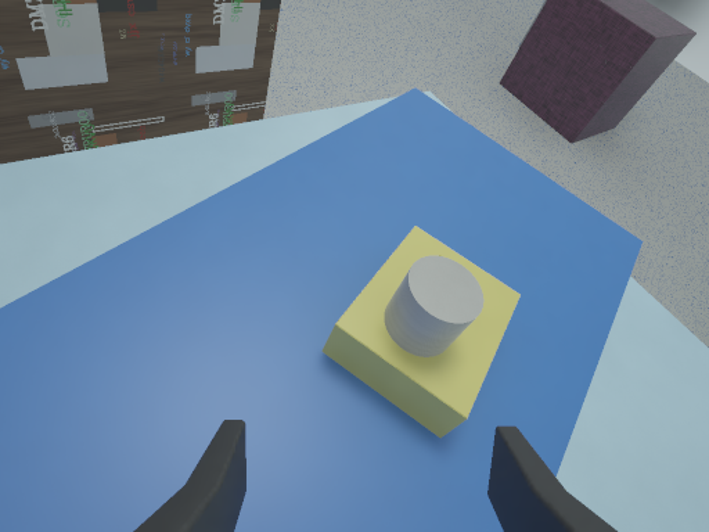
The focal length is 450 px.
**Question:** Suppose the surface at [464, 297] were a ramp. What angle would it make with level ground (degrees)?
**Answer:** 0

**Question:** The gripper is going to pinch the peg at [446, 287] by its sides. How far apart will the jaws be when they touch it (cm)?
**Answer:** 3.9

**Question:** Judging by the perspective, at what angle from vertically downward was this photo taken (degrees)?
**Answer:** 41

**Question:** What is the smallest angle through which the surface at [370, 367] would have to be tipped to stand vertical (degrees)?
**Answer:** 0

